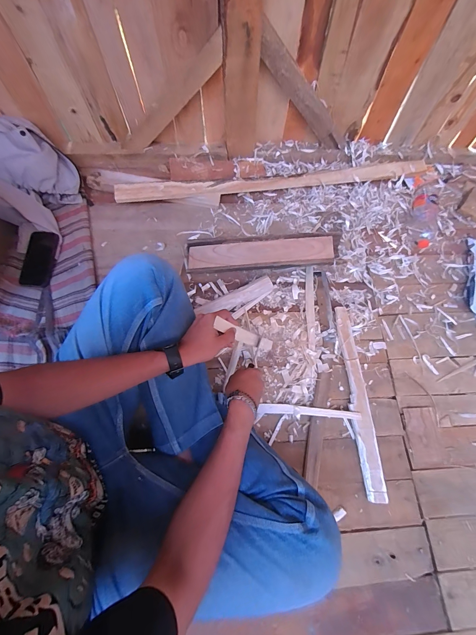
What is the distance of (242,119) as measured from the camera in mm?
795

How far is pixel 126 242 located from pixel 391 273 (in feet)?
2.483

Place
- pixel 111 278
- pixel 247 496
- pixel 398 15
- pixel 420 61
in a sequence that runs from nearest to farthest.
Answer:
1. pixel 247 496
2. pixel 111 278
3. pixel 398 15
4. pixel 420 61

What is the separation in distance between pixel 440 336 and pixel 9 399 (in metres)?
0.925

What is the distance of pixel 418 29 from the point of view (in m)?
0.668

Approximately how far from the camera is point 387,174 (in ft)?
2.942

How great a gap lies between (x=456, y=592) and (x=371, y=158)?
44.43 inches

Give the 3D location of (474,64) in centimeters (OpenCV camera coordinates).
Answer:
(62.2, -66.4, 74.6)

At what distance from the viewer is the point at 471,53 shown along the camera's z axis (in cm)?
71.9

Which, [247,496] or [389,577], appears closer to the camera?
[247,496]

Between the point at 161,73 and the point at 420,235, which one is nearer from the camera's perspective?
the point at 161,73

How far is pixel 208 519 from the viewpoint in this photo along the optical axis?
1.229 ft

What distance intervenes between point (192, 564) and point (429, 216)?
1018 millimetres

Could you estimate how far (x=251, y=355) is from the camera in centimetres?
71.1

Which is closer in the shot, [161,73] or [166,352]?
[166,352]

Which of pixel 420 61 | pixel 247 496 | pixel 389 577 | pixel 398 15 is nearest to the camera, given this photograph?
pixel 247 496

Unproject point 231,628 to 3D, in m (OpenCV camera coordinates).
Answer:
(-0.012, 0.590, 0.539)

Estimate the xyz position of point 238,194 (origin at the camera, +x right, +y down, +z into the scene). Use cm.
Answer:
(0.1, -37.2, 85.7)

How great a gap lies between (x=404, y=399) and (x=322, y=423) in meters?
0.218

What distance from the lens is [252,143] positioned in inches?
33.82

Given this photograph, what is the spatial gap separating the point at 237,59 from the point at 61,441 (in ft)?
2.803

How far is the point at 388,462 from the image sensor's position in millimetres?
646

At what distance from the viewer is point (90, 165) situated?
873 mm
